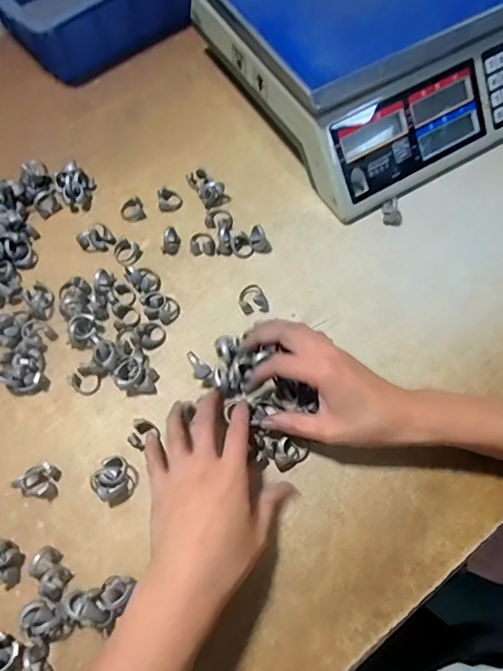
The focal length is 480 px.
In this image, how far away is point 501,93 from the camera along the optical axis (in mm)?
502

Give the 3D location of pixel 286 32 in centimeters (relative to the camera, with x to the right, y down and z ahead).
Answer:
(3.3, -28.3, 45.1)

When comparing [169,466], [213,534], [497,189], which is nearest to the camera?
[213,534]

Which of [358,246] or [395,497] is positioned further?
[358,246]

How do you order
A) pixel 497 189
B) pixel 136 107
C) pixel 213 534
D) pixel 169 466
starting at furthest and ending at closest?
pixel 136 107
pixel 497 189
pixel 169 466
pixel 213 534

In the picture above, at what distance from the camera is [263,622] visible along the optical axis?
1.123 ft

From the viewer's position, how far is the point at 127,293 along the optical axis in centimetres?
44.9

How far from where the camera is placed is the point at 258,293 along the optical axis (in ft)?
1.42

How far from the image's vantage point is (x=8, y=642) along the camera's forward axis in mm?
331

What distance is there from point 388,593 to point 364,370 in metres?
0.16

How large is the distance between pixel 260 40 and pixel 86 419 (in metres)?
0.38

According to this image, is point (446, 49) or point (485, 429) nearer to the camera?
point (485, 429)

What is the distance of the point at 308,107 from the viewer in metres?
0.43

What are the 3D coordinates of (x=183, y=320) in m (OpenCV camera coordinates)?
(-0.062, -0.014, 0.443)

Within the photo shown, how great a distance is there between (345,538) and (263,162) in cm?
37.7

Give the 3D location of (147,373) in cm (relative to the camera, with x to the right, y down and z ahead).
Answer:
(-8.8, 3.2, 41.1)

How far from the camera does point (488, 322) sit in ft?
1.43

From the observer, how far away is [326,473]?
0.38m

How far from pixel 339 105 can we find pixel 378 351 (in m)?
0.23

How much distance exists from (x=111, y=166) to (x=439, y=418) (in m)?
0.41

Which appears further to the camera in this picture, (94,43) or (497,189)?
(94,43)

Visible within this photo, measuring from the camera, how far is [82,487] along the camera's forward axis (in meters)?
0.38

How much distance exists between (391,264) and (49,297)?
12.78 inches
